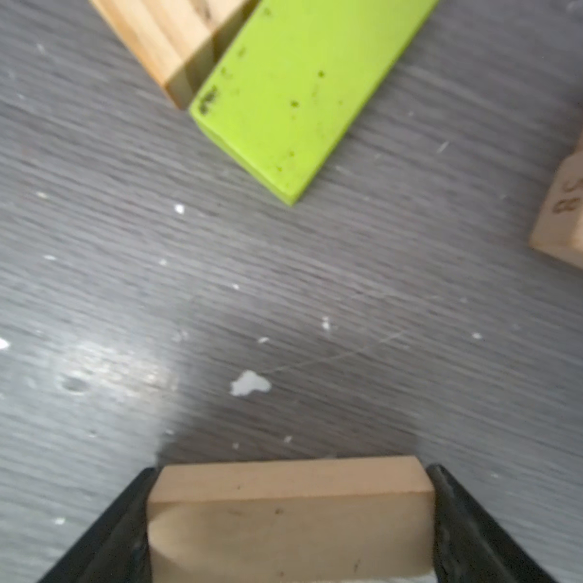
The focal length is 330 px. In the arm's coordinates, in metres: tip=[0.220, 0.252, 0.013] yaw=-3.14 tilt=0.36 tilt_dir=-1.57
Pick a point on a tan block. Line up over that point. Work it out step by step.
Tan block: pixel (290, 515)
Going straight down, the gripper lands at: (298, 478)
Offset right in the picture ≈ -0.001 m
Offset up in the picture ≈ 0.002 m
Picture right, in the arm's axes = (cos(yaw), sin(yaw)) = (cos(-3.14), sin(-3.14)) = (-1.000, -0.002)
Picture up, in the arm's axes = (-sin(yaw), cos(yaw)) = (0.002, -1.000)
Move = offset right × picture right + offset up × picture up = -0.001 × (-1.000, -0.002) + 0.002 × (0.002, -1.000) = (0.001, -0.002) m
New position = tip + move = (0.220, 0.252) + (0.001, -0.002) = (0.221, 0.250) m
Length of the move = √(0.001² + (-0.002)²) = 0.002 m
Lined up before the move (within 0.02 m)? 0.002 < 0.02, so yes
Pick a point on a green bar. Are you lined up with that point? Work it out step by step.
Green bar: pixel (300, 85)
Going straight down, the gripper lands at: (298, 478)
Offset right in the picture ≈ 0.001 m
Offset up in the picture ≈ 0.095 m
Picture right, in the arm's axes = (cos(yaw), sin(yaw)) = (cos(-3.14), sin(-3.14)) = (-1.000, -0.002)
Picture up, in the arm's axes = (-sin(yaw), cos(yaw)) = (0.002, -1.000)
Move = offset right × picture right + offset up × picture up = 0.001 × (-1.000, -0.002) + 0.095 × (0.002, -1.000) = (-0.001, -0.095) m
New position = tip + move = (0.220, 0.252) + (-0.001, -0.095) = (0.219, 0.157) m
Length of the move = √((-0.001)² + (-0.095)²) = 0.095 m
Lined up (within 0.02 m)? 0.095 ≥ 0.02, so no
